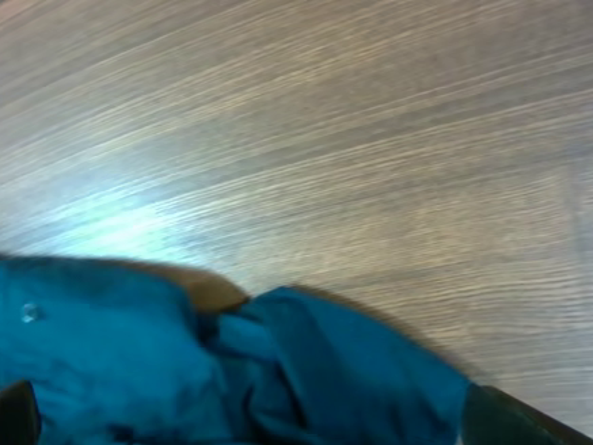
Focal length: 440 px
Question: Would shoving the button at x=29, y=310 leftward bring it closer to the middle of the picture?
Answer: no

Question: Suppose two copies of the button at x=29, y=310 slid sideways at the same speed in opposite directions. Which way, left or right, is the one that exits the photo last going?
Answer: right

